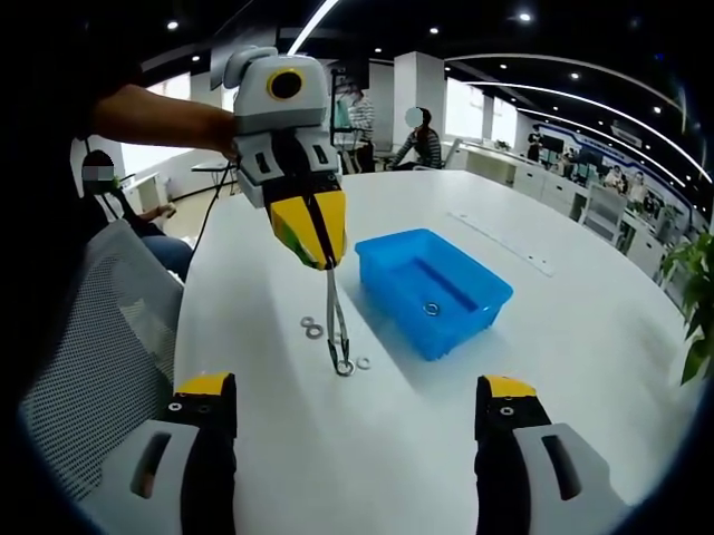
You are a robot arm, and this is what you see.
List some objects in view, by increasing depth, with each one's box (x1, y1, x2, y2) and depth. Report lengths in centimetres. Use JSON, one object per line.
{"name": "metal ring", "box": [306, 324, 324, 340], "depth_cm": 24.6}
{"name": "blue plastic bin", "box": [356, 230, 513, 361], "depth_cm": 29.2}
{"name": "white strip", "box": [448, 212, 554, 278], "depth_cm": 50.6}

